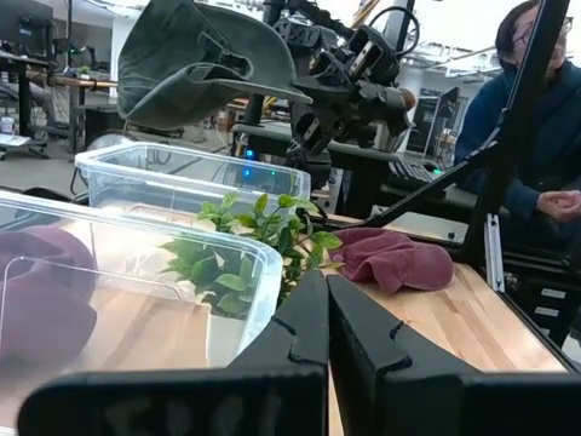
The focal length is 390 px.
camera to the surface at 390,239 distance pls
A rough figure will do.
Maybe 67 centimeters.

How much deeper does the surface at 396,67 sit in the image than the surface at 164,297? A rough figure will do.
The surface at 396,67 is 26 centimeters farther back.

What is the distance between the surface at 125,321 and the surface at 396,67, measured point to point? A rough figure will do.
About 48 centimeters, straight-line.

what is distance of the surface at 383,282 to the camera
A rough figure will do.
The camera is 61 centimeters from the surface at 383,282.

I want the one farther from the camera, the surface at 125,321 or the surface at 349,260.
The surface at 349,260 is more distant.

Can you tell how far the surface at 527,338 is from the camera? A rough figure will do.
Maybe 55 centimeters.

